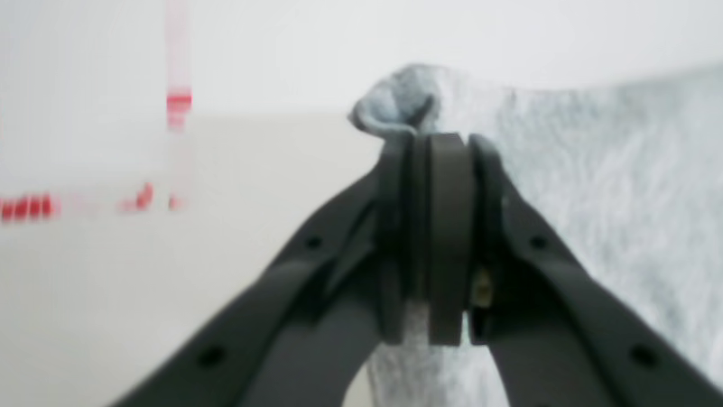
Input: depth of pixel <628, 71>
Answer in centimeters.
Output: 15.6 centimeters
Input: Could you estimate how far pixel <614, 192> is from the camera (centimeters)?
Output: 14.5 centimeters
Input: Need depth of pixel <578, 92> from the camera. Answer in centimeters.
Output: 15.7 centimeters
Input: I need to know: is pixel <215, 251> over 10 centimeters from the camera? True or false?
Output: true
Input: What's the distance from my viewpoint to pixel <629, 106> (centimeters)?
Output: 15.1 centimeters
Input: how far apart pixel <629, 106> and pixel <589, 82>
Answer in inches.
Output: 0.6 inches
